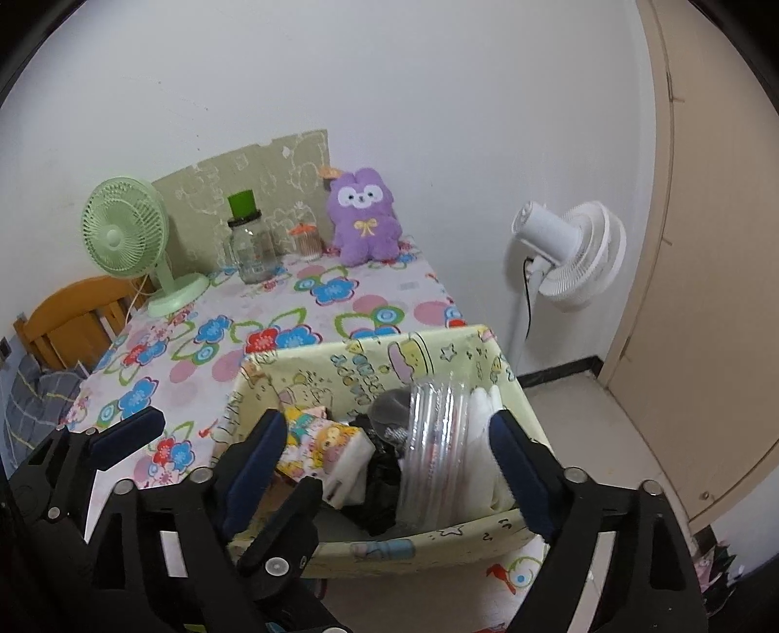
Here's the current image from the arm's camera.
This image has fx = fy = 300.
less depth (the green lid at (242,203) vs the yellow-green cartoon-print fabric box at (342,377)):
The yellow-green cartoon-print fabric box
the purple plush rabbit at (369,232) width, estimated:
12.2 cm
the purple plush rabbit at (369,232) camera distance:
54.8 cm
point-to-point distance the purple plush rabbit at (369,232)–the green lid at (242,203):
25.5 cm
